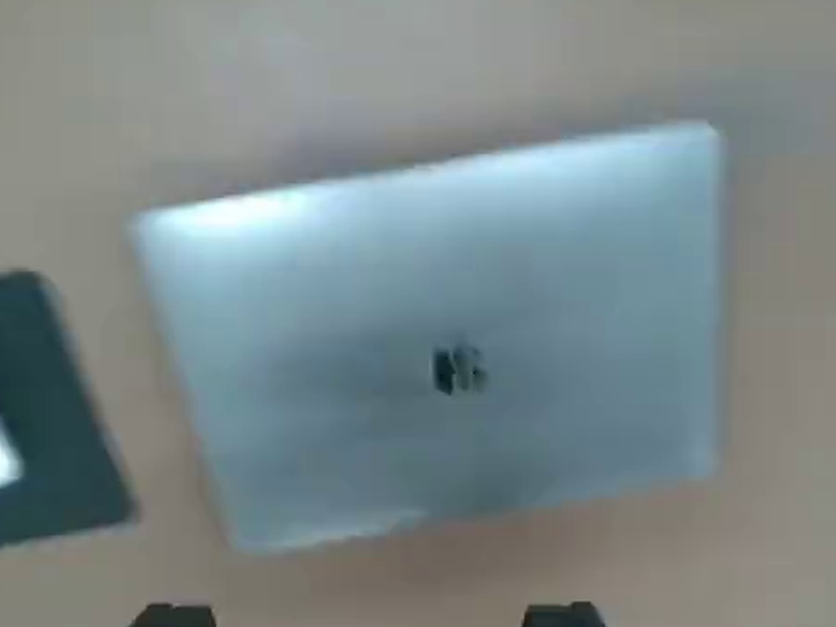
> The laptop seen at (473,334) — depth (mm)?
About 402 mm
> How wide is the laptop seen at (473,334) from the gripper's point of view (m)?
About 0.215 m
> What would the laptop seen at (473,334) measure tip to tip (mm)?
About 310 mm
